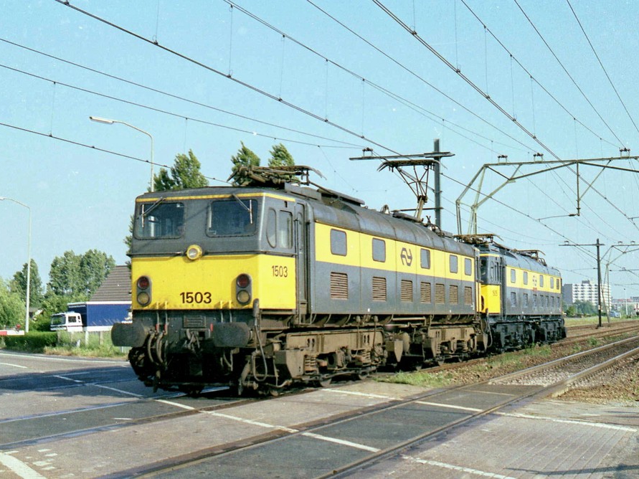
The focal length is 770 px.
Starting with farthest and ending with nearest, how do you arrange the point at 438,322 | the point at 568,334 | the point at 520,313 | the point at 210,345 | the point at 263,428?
1. the point at 568,334
2. the point at 520,313
3. the point at 438,322
4. the point at 210,345
5. the point at 263,428

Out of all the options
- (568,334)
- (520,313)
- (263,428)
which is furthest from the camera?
(568,334)

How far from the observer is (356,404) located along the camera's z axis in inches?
516

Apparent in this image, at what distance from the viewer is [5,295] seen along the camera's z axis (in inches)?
3004

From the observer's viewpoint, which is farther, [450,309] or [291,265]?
[450,309]

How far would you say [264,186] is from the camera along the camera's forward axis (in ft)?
48.9

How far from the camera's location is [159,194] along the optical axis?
47.1 feet

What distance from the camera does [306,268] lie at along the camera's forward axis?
14461mm

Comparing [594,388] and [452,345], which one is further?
[452,345]

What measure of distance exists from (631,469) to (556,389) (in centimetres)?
803

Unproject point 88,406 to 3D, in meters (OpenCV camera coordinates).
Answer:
(-3.90, 2.83, 12.99)

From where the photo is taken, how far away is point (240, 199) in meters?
13.6

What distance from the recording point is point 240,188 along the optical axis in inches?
547

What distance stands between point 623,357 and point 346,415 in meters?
17.6

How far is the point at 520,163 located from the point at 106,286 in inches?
1611

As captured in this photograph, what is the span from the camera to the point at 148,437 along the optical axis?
32.2 ft

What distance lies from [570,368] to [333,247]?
10.1m

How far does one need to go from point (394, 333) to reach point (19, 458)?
38.1ft

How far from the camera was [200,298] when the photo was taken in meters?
13.5

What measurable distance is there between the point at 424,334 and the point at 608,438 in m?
10.7

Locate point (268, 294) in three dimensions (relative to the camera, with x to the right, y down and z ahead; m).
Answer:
(-0.88, 0.95, 13.34)

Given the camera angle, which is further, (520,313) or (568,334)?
(568,334)

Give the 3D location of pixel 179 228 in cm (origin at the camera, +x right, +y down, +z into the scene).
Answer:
(-254, -20, 1397)
